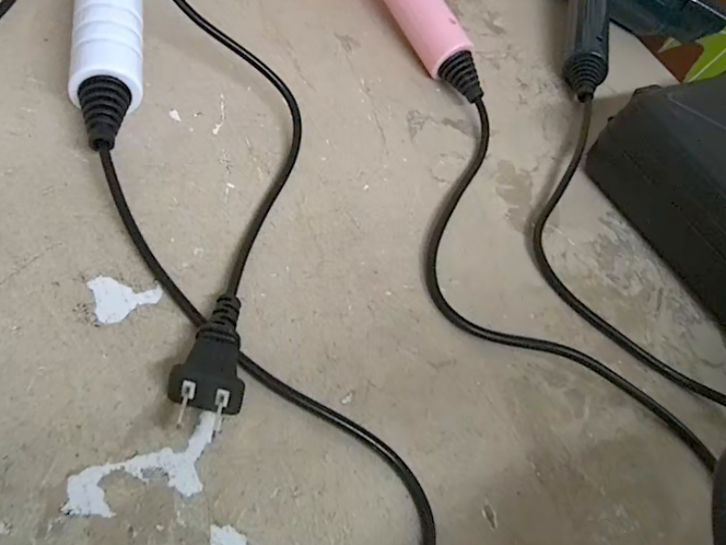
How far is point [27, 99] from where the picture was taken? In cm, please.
32.5
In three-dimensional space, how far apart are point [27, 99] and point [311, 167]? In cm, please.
14.2
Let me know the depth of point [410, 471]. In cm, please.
30.0
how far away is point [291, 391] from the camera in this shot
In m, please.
0.294
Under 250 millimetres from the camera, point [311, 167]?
nope
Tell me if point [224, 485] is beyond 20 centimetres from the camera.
yep
